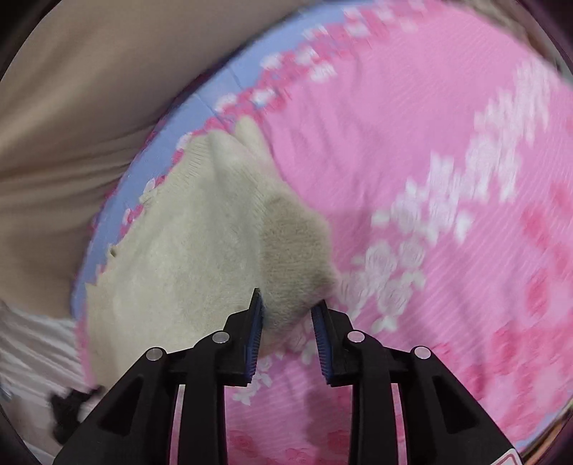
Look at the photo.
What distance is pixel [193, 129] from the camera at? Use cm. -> 27.8 cm.
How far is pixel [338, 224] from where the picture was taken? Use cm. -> 14.3 cm.
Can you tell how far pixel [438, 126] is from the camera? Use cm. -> 12.0 cm.
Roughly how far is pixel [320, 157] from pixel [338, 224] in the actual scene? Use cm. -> 5.7 cm.
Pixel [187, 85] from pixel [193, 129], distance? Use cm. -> 19.8 cm.
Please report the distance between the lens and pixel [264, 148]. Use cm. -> 19.0 cm.
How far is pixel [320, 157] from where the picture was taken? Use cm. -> 16.2 cm.
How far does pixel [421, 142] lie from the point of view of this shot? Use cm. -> 12.5 cm.
